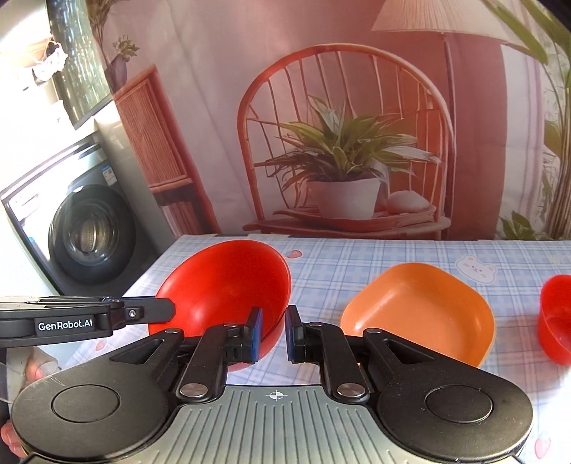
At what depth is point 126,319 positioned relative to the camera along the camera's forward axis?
0.640ft

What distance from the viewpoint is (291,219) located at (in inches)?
22.71

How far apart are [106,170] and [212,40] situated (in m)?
1.058

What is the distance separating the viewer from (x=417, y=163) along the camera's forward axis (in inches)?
15.77

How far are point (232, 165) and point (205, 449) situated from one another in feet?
1.801

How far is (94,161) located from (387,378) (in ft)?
4.737

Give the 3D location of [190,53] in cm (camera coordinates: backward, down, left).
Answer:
(-39.8, -37.9, 16.1)

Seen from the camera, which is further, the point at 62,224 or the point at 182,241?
the point at 62,224

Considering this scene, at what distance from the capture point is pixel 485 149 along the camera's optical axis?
0.328 m

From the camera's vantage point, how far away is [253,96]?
425 millimetres

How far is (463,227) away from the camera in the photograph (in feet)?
1.437

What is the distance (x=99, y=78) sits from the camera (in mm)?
1134

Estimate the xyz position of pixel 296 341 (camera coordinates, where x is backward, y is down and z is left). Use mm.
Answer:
(-96, 35, -9)

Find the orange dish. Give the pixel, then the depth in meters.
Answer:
(421, 314), 0.249 meters

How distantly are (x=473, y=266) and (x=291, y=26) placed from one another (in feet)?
1.500

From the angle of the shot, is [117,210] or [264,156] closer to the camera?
[264,156]

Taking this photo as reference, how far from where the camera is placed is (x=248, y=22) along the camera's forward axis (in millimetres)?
332

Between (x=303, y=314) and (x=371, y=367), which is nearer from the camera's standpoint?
(x=371, y=367)
